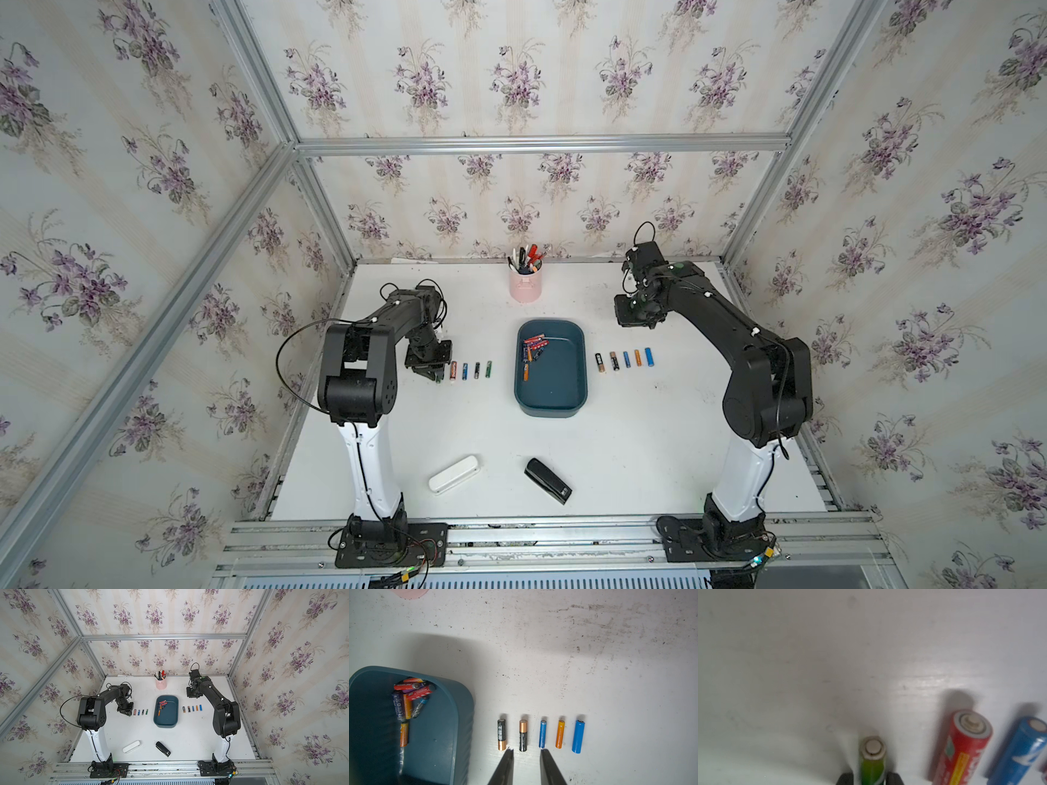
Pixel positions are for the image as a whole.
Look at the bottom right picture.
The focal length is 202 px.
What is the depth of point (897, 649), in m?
0.062
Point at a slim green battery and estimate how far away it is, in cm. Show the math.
Location: (871, 784)
Edge pixels: (860, 776), (884, 776)
Apparent size = 884 − 860 = 24 px
Actual size ≈ 1.0 cm
Distance from the camera = focal length × actual size / apparent size = 202 × 1.0 / 24 = 8.4 cm
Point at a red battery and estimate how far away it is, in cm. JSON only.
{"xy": [960, 759], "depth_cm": 7.4}
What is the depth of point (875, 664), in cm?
6.5
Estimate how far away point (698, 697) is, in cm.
6.6
